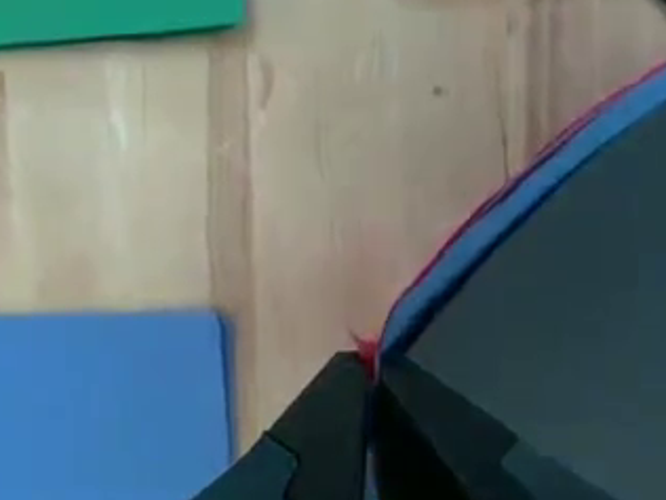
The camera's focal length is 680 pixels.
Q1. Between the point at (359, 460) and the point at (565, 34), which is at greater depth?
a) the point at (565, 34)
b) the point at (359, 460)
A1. a

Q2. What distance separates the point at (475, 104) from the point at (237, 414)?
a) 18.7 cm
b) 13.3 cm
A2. b

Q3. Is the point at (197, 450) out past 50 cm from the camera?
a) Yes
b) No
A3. b

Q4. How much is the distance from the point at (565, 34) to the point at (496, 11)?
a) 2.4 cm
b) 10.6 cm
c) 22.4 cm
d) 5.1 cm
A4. a

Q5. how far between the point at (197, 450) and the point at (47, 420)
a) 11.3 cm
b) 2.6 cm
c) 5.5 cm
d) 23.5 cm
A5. c

